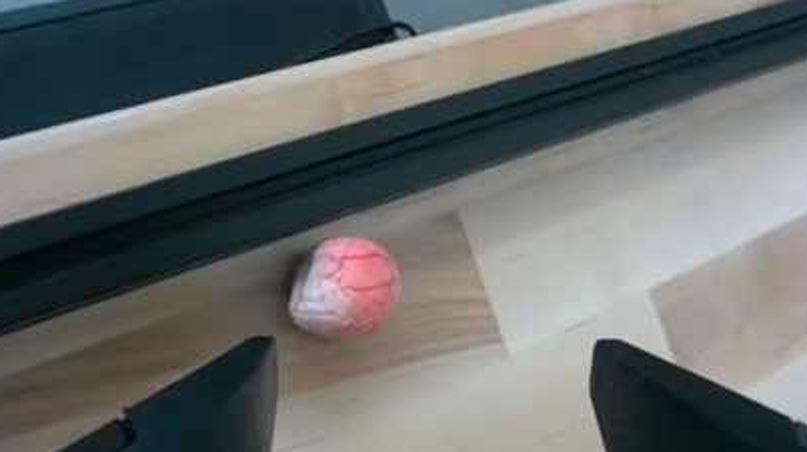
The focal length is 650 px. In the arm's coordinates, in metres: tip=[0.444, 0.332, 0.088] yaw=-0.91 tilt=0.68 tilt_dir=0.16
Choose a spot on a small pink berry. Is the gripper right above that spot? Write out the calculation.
Small pink berry: pixel (345, 287)
Where the gripper would land: (326, 381)
Gap right in the picture ≈ -0.003 m
Gap up in the picture ≈ 0.021 m
Picture right, in the arm's axes = (cos(yaw), sin(yaw)) = (cos(-0.91), sin(-0.91)) = (0.614, -0.790)
Picture up, in the arm's axes = (-sin(yaw), cos(yaw)) = (0.790, 0.614)
Move = gap right · picture right + gap up · picture up = -0.003 · (0.614, -0.790) + 0.021 · (0.790, 0.614) = (0.015, 0.015) m
New position = tip + move = (0.444, 0.332) + (0.015, 0.015) = (0.459, 0.347) m
Distance to move = √(0.015² + 0.015²) = 0.021 m
Lined up (within 0.02 m)? 0.021 ≥ 0.02, so no
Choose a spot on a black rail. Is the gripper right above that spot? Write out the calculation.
Black rail: pixel (331, 167)
Where the gripper would land: (326, 381)
Gap right in the picture ≈ -0.007 m
Gap up in the picture ≈ 0.050 m
Picture right, in the arm's axes = (cos(yaw), sin(yaw)) = (cos(-0.91), sin(-0.91)) = (0.614, -0.790)
Picture up, in the arm's axes = (-sin(yaw), cos(yaw)) = (0.790, 0.614)
Move = gap right · picture right + gap up · picture up = -0.007 · (0.614, -0.790) + 0.050 · (0.790, 0.614) = (0.035, 0.036) m
New position = tip + move = (0.444, 0.332) + (0.035, 0.036) = (0.479, 0.368) m
Distance to move = √(0.035² + 0.036²) = 0.050 m
Lined up (within 0.02 m)? 0.050 ≥ 0.02, so no
